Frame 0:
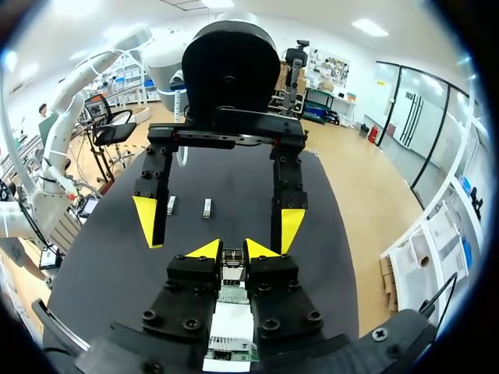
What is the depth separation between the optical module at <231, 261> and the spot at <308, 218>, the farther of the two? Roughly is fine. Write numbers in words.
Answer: Twenty-eight centimetres
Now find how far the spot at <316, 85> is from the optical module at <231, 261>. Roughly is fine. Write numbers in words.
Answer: Four hundred thirty-six centimetres
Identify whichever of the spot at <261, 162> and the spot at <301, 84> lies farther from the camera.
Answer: The spot at <301, 84>
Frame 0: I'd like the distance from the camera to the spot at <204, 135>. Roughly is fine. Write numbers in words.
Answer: Thirteen centimetres
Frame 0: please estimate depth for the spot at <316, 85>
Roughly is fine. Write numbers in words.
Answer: Three hundred twenty centimetres
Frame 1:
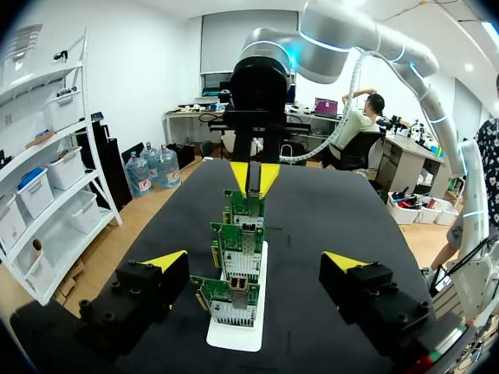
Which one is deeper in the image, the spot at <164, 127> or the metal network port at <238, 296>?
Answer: The spot at <164, 127>
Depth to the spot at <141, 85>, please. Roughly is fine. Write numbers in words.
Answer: One hundred eighty-two centimetres
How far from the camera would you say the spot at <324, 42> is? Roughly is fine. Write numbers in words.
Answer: Twenty-one centimetres
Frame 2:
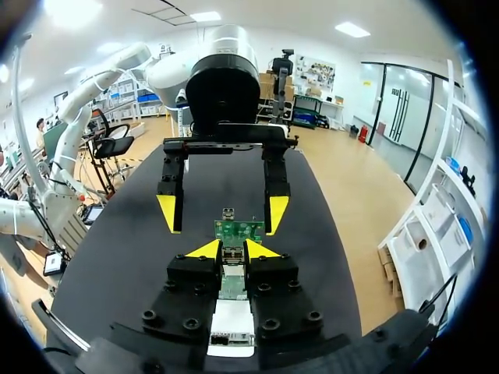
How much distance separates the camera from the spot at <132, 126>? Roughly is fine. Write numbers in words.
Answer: Two hundred eighty-six centimetres
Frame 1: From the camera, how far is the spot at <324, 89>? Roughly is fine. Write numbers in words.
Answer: Two hundred fifty centimetres
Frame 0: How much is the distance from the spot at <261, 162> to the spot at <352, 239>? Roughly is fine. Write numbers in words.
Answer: One hundred twenty-seven centimetres
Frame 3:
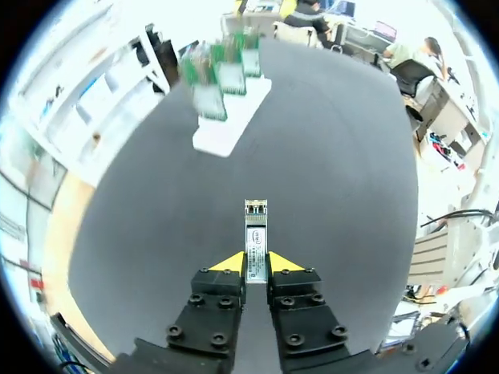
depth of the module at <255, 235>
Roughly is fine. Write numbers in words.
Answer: Eleven centimetres
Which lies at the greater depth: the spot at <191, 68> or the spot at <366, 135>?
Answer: The spot at <366, 135>
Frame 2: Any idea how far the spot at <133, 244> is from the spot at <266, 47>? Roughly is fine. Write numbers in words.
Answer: Four hundred thirty-two centimetres
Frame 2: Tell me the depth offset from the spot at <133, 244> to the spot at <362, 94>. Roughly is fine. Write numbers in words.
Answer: Two hundred seventy-five centimetres
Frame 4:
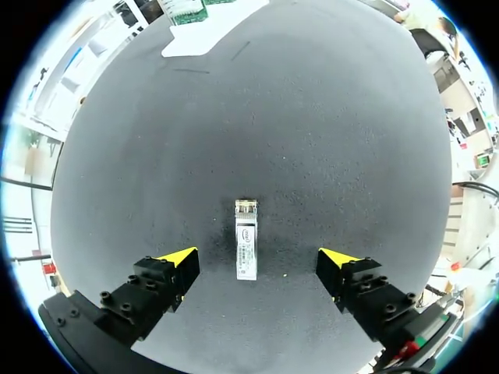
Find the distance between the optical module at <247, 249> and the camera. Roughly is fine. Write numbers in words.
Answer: Ten centimetres
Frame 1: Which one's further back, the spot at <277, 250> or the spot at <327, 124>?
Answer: The spot at <327, 124>
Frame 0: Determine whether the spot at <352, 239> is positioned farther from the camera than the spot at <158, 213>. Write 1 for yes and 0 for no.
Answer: 1
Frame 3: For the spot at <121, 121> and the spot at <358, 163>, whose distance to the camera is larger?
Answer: The spot at <121, 121>
